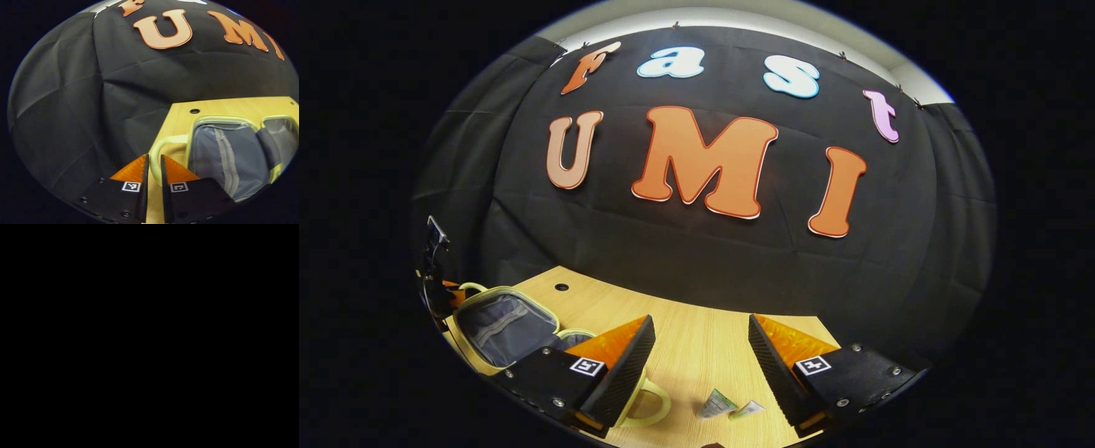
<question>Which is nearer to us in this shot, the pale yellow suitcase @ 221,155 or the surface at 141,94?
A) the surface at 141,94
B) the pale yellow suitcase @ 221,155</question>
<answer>B</answer>
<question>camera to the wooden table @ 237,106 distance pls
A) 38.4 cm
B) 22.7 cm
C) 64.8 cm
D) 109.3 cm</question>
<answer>A</answer>
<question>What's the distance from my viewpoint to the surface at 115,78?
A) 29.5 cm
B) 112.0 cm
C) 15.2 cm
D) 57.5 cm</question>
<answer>D</answer>
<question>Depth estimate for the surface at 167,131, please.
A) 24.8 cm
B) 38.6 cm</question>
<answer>B</answer>
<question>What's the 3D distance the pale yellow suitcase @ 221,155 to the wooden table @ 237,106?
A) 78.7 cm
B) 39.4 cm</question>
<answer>B</answer>
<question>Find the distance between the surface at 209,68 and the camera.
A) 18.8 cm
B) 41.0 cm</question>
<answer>B</answer>
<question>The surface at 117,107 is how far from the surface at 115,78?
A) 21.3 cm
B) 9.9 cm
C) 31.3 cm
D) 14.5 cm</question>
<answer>A</answer>
